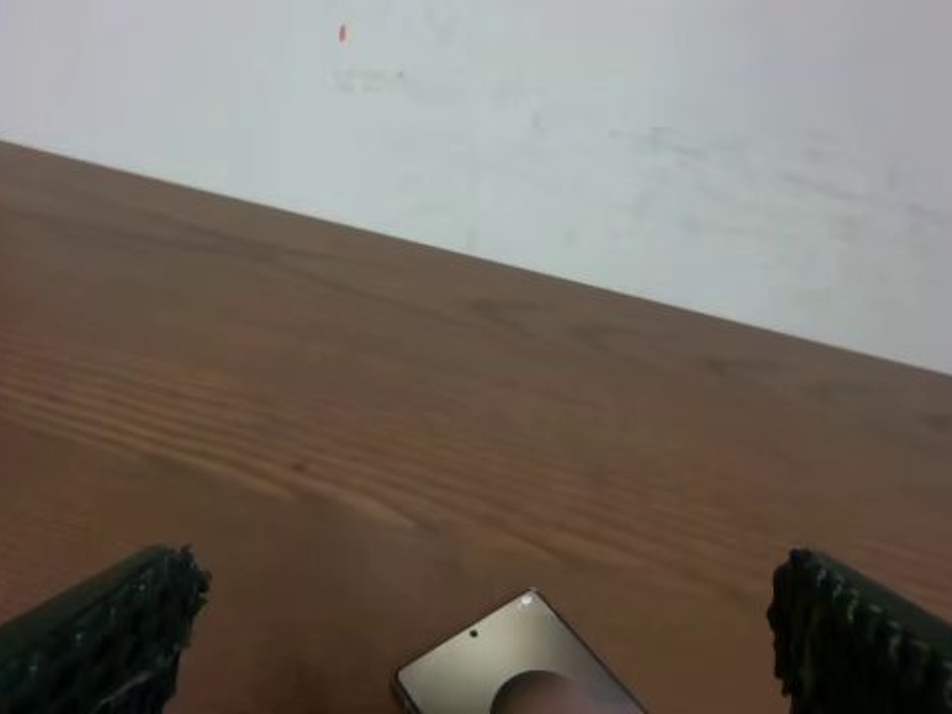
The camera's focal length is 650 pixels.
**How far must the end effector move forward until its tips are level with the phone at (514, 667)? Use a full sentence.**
The fingertips would draw level with the phone at (514, 667) after a forward move of 104 millimeters.

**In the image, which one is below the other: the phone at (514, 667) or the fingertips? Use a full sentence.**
The phone at (514, 667) appears below the fingertips in the image.

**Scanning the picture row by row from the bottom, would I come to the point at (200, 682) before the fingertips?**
Yes.

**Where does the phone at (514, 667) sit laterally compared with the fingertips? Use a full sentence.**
For the fingers to line up with the phone at (514, 667), the hand should shift 12 millimeters right.

